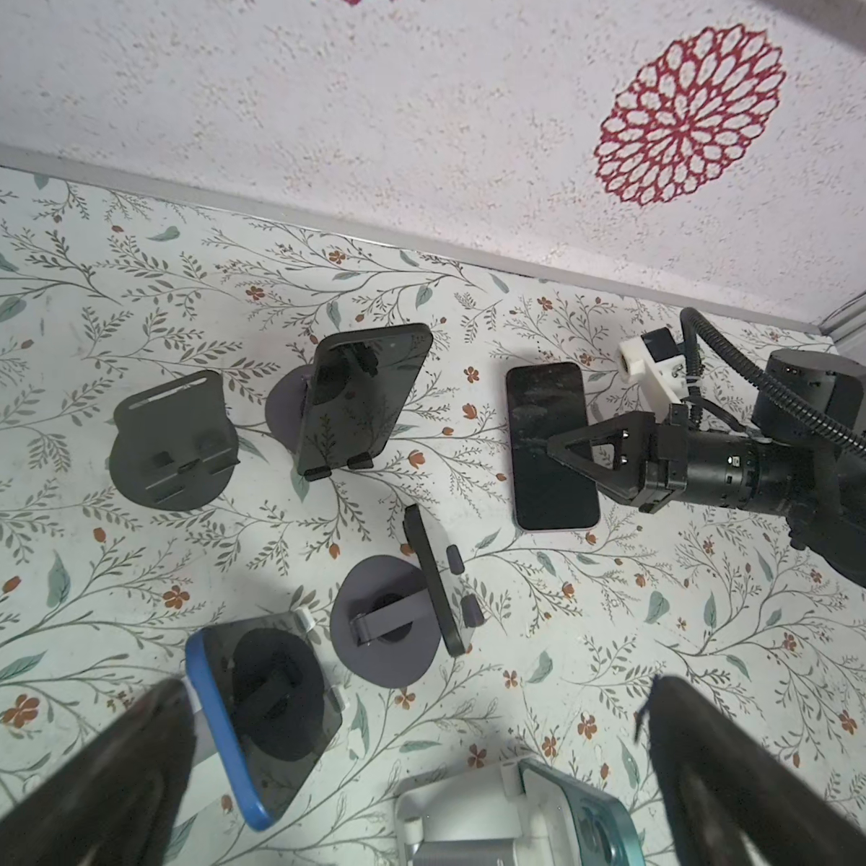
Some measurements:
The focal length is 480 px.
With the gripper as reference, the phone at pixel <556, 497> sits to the right.
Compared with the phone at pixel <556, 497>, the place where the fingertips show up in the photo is lower.
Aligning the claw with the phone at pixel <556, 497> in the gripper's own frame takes 12.1 cm to the right and 15.9 cm down.
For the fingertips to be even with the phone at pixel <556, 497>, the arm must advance 30.1 cm.
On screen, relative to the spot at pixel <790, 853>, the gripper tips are higher.
